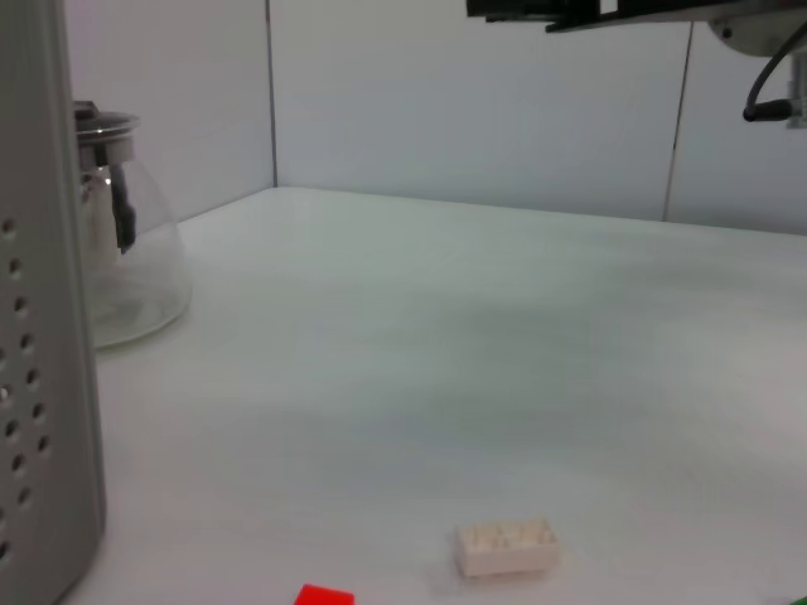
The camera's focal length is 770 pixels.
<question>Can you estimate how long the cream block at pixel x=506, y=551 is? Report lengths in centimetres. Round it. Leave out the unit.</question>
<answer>3</answer>
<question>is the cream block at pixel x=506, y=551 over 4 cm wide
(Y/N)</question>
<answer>N</answer>
